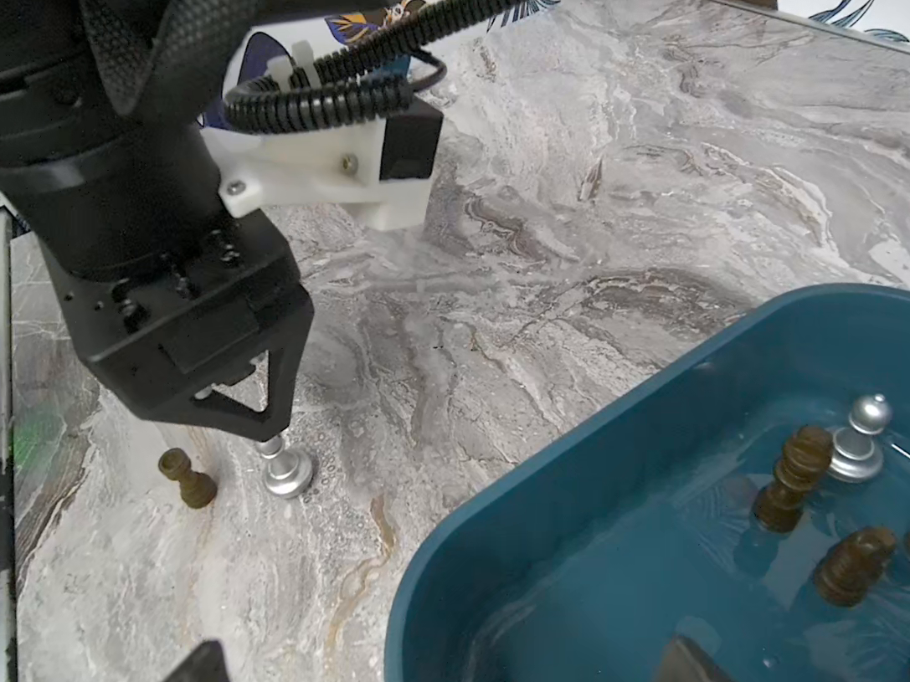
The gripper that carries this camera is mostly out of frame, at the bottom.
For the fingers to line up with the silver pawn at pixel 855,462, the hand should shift 17.1 centimeters to the right.
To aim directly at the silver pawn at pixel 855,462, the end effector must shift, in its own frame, down.
